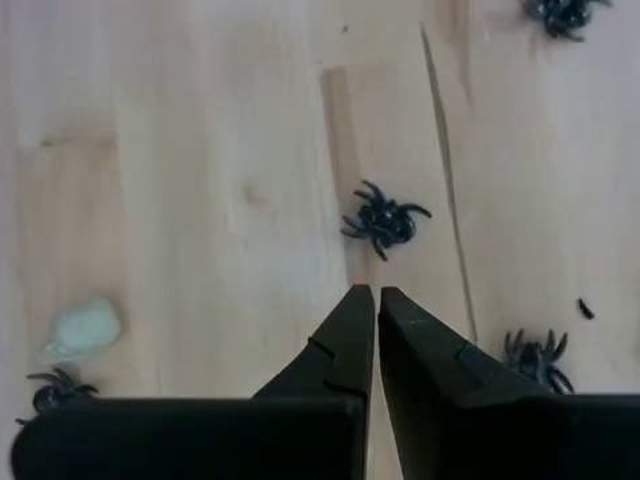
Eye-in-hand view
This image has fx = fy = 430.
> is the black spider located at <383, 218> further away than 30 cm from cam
no
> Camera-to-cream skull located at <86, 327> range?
16.2 cm
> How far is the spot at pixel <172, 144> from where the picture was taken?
18.0 cm
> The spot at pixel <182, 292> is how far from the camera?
17.5 cm
